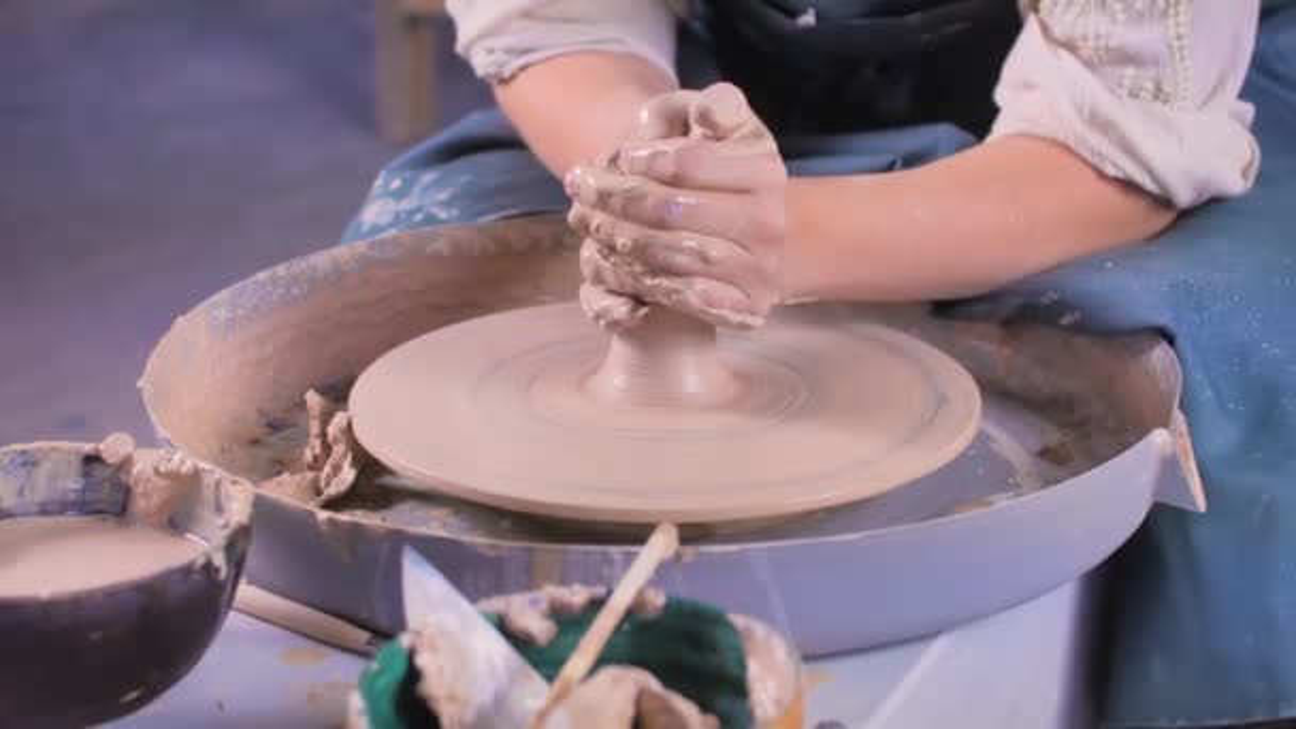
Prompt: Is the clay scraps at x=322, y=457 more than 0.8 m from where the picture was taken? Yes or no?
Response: Yes.

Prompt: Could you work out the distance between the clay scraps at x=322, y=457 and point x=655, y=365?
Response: 0.16 m.

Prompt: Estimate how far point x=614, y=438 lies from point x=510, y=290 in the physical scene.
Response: 0.32 m.

